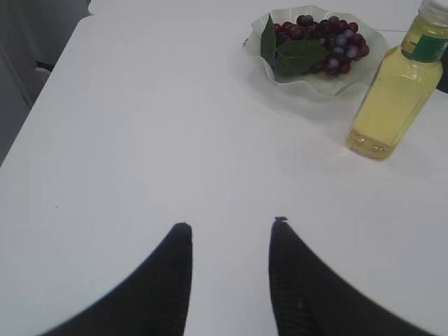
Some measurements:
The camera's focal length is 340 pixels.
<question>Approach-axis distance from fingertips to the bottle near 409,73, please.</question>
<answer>around 0.260 m</answer>
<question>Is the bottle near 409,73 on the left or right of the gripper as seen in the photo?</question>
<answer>right</answer>
